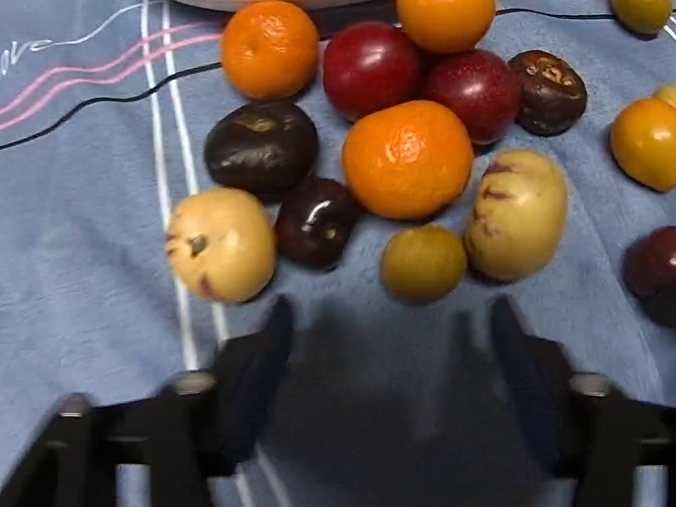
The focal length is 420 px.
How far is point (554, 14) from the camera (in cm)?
21.9
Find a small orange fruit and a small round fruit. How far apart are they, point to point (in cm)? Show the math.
Small orange fruit: at (408, 158), depth ~ 13.5 cm
Small round fruit: at (423, 264), depth ~ 13.5 cm
Gap across the image ~ 3.5 cm
Depth gap = 13.5 - 13.5 = 0.0 cm
Total distance = sqrt(gap across the image**2 + depth gap**2) = sqrt(3.5**2 + 0.0**2) = 3.5 cm
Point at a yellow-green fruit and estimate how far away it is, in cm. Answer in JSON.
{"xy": [641, 2], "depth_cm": 20.0}
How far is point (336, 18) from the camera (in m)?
0.205
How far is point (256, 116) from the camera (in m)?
0.156
